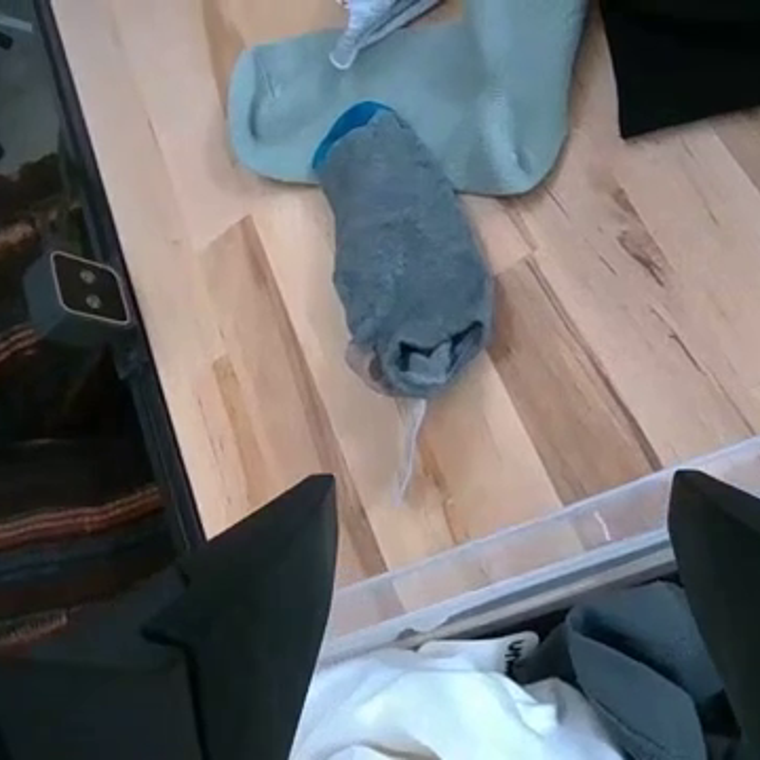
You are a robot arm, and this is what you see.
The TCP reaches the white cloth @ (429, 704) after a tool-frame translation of 0.6 inches left, 3.0 inches down and 1.2 inches forward.
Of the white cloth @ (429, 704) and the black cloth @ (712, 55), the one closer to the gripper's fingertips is the white cloth.
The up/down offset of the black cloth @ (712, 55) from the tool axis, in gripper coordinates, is 3.2 inches up.
